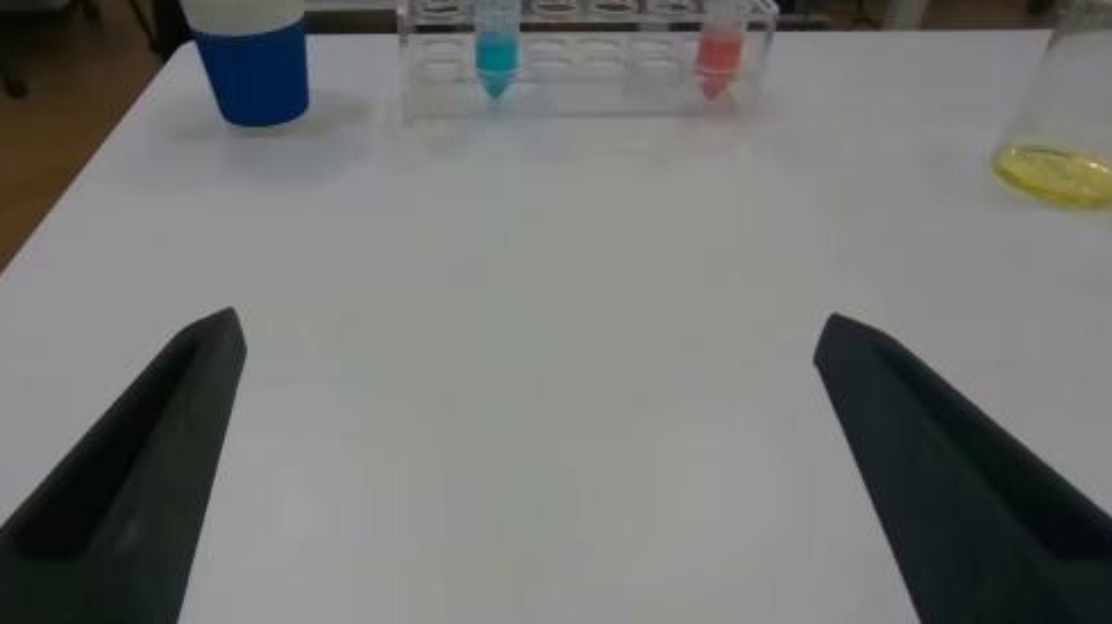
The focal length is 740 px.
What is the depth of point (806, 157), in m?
0.460
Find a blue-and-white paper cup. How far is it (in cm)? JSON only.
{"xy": [246, 73], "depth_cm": 44.8}
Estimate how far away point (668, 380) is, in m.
0.317
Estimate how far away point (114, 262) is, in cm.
37.8
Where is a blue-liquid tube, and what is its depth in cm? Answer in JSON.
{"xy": [493, 37], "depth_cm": 46.8}
